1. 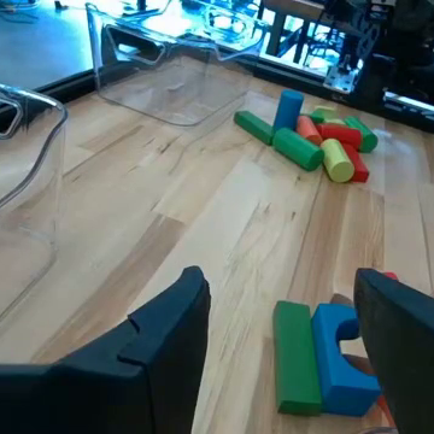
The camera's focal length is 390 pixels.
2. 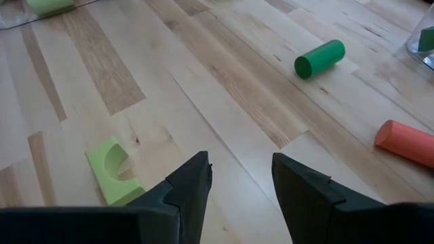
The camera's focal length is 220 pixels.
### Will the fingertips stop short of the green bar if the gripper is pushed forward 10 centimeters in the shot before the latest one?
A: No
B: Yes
A: No

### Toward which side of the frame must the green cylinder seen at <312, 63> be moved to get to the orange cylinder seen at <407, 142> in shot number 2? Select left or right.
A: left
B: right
B: right

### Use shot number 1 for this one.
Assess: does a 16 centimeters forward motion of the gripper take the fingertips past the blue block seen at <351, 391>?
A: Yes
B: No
A: Yes

